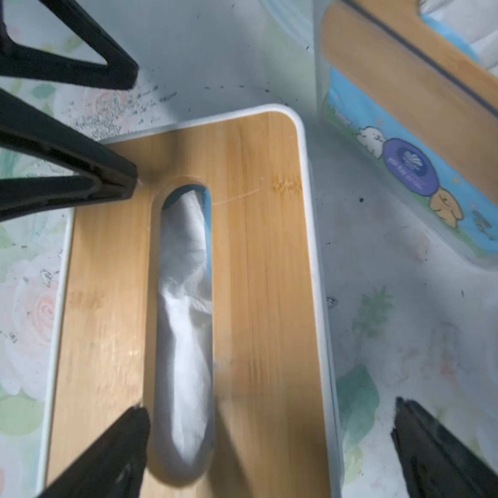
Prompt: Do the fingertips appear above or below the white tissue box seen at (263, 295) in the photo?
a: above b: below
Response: b

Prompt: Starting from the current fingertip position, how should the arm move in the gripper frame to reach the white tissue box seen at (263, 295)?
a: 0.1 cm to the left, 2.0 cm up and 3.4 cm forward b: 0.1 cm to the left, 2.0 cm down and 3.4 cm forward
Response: a

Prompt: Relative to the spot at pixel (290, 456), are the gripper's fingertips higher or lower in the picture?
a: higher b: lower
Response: a

